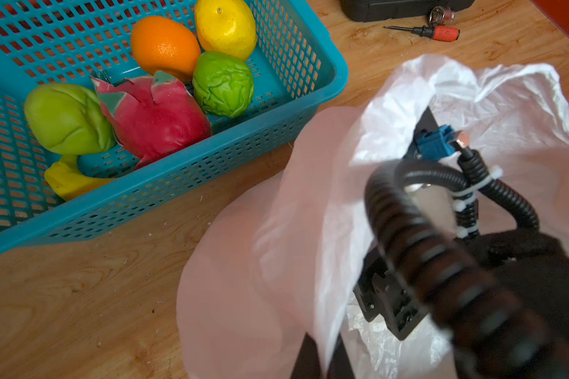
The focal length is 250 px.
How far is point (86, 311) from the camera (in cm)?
24.6
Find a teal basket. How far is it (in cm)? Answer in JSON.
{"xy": [40, 37], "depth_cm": 28.2}
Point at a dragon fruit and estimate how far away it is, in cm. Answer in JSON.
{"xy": [159, 120], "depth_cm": 22.5}
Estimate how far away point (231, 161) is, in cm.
27.6
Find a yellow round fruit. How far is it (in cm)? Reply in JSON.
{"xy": [226, 27], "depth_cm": 29.8}
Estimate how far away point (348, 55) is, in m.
0.388
